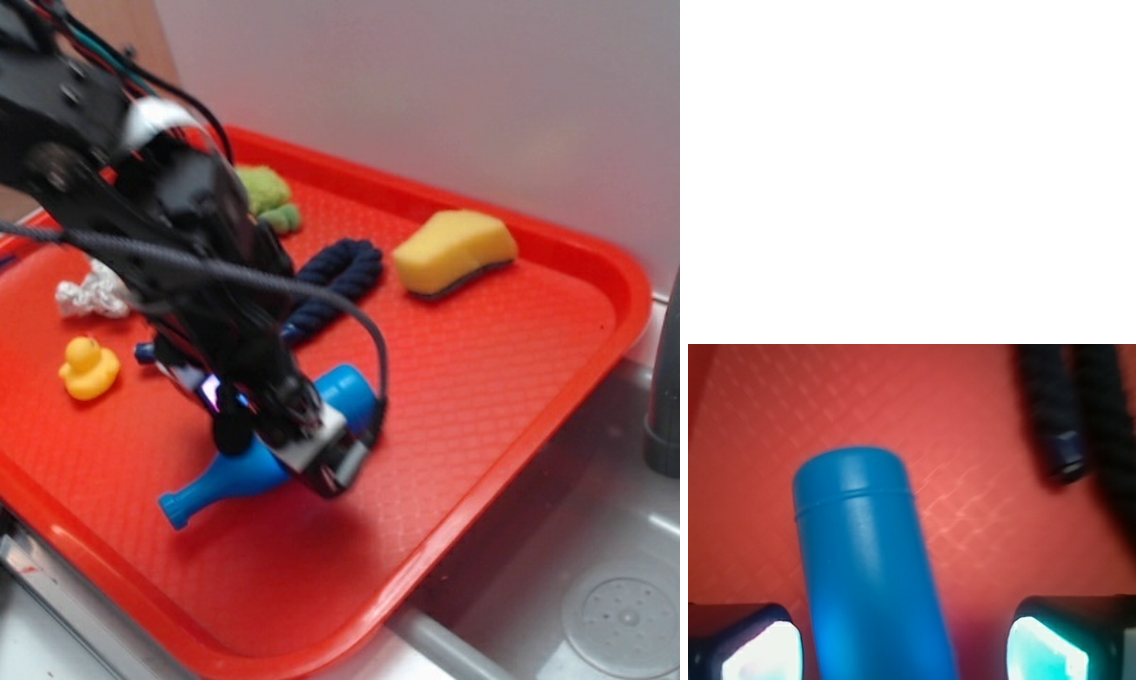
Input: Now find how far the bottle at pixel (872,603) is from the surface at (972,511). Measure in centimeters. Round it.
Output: 5
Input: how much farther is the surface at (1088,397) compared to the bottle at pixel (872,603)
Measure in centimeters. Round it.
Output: 5
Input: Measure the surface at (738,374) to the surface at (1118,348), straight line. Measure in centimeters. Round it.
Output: 16
